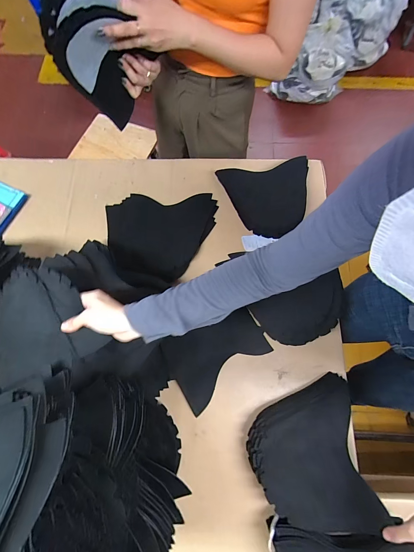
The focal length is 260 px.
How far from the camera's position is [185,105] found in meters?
0.654

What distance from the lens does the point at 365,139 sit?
1682 mm

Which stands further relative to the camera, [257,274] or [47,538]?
[257,274]

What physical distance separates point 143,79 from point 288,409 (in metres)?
0.776

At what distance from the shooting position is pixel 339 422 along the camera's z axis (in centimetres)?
54.0

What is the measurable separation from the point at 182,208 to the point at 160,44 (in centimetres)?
35.2

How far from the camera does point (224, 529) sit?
21.07 inches

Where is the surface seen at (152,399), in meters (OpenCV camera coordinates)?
(-0.122, 0.275, 0.586)

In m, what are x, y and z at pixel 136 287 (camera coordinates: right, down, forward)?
(-0.139, 0.023, 0.522)

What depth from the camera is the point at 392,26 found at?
1549 mm

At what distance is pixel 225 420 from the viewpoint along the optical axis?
0.589m

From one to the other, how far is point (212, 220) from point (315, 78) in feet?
4.677

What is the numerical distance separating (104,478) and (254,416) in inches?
14.92

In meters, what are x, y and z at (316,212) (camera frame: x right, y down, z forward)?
(0.132, -0.077, 0.318)

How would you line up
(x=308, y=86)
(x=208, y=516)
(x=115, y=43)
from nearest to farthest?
(x=115, y=43) → (x=208, y=516) → (x=308, y=86)

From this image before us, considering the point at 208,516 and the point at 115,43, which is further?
the point at 208,516

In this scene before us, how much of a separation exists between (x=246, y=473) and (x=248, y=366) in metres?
0.215

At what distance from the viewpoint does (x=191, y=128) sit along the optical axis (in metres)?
0.698

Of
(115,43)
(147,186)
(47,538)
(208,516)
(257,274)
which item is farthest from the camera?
(147,186)

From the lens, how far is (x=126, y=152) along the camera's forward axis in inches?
42.91

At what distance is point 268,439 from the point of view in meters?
0.528

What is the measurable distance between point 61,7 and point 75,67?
7.7cm

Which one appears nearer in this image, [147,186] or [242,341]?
[242,341]
